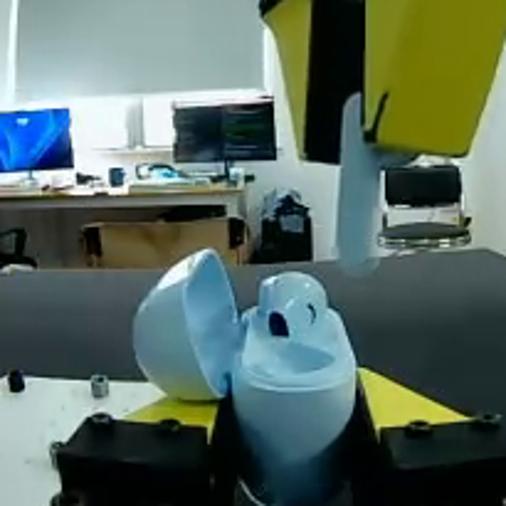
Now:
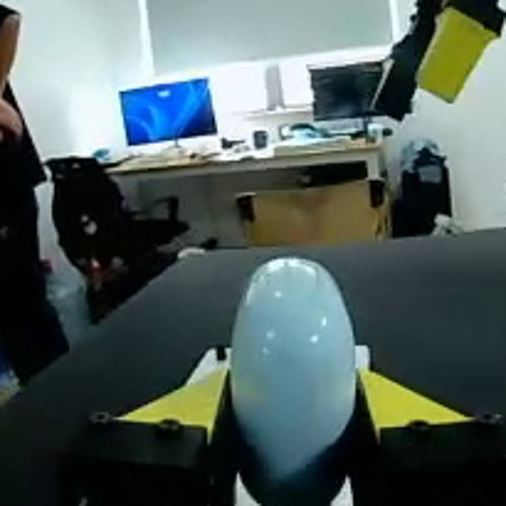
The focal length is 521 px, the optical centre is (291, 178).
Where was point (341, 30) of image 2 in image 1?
[210, 72]
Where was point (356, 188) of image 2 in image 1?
[214, 227]
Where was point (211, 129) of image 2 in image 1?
[66, 163]
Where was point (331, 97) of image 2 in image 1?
[194, 139]
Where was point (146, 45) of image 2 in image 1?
[11, 69]
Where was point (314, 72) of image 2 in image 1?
[179, 111]
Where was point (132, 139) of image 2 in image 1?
out of view
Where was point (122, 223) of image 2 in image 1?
out of view
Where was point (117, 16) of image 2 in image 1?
out of view
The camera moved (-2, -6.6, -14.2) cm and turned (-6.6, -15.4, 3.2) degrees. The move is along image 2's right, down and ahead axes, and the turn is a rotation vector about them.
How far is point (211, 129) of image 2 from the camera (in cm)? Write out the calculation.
In image 1: (66, 163)
Lens distortion: too large to triangulate
Estimated depth ≈ 303.3 cm
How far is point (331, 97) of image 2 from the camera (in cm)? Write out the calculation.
In image 1: (194, 139)
Lens distortion: small
Corrected for the turn = (194, 139) rotated by (6.6, 15.4, -3.2) degrees = (331, 80)
Disparity in y = 80 − 97 = -17 px
Pixels from centre = 80 − 178 = -98 px
Depth = (focal length × move down − pixels from centre × move ahead) ÷ disparity = (521 × (-6.6) − (-98) × (-14.2)) ÷ (-17) = (-3438.6 − 1391.6) ÷ (-17) = -4830.2 ÷ (-17) = 284.1 cm
